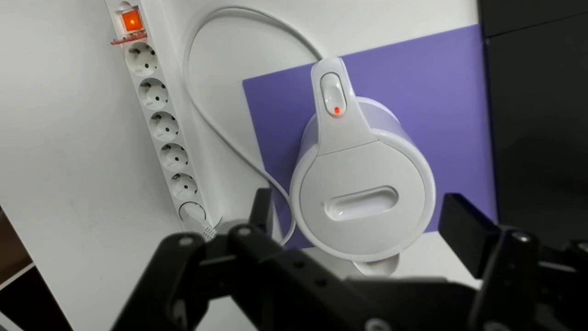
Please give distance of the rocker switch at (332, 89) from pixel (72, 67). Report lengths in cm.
The rocker switch at (332, 89) and pixel (72, 67) are 39.9 cm apart.
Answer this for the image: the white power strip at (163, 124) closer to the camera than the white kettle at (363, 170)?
No
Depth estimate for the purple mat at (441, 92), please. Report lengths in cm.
Along the camera's viewing axis, the purple mat at (441, 92) is 41.5 cm out.
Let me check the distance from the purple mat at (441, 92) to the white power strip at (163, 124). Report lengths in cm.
The vector from the purple mat at (441, 92) to the white power strip at (163, 124) has a length of 36.0 cm.
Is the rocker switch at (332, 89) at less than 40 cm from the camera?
Yes
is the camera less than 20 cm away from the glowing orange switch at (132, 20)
No
